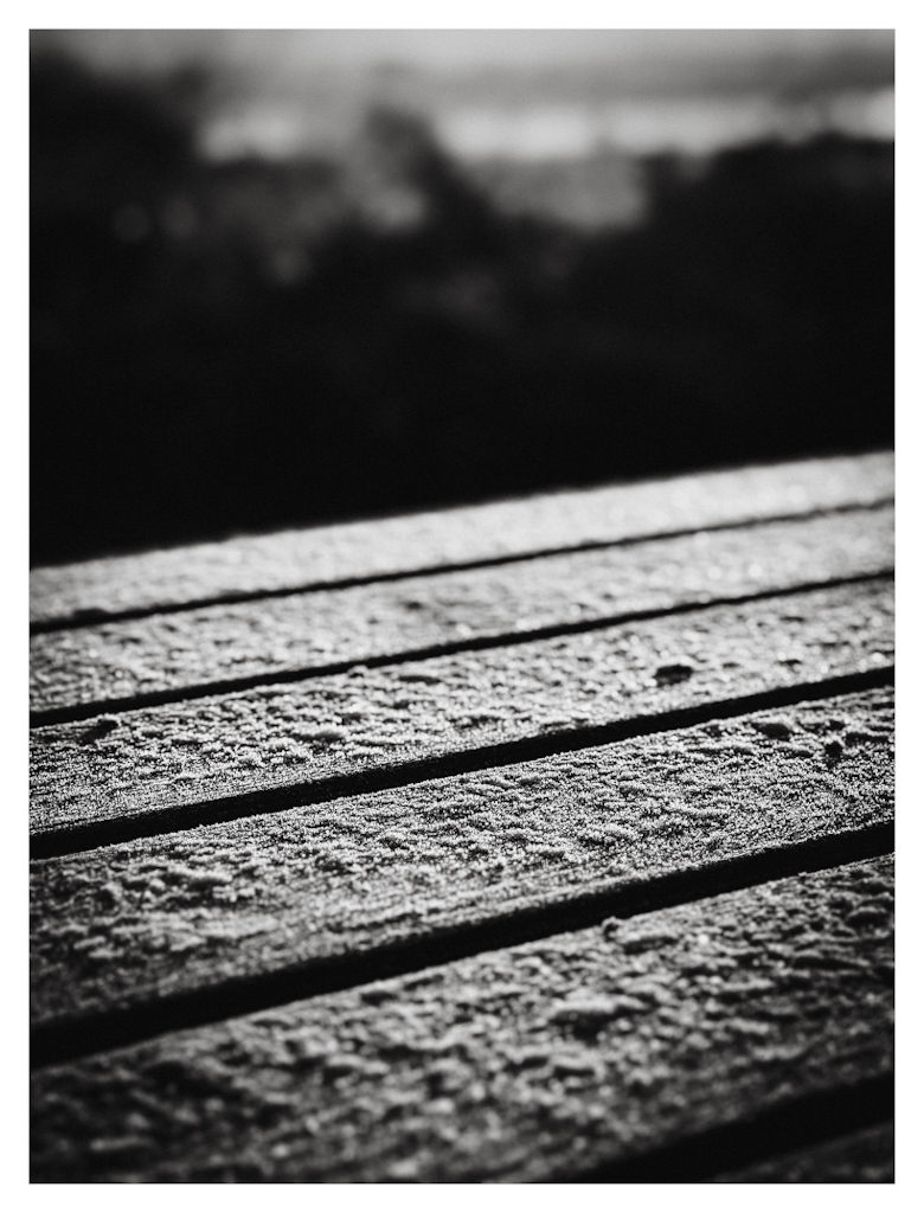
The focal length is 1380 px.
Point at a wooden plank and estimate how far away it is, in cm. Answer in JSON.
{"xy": [511, 1054], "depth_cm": 40.2}
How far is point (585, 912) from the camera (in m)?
0.438
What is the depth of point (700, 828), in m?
0.464
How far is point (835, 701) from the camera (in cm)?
53.3
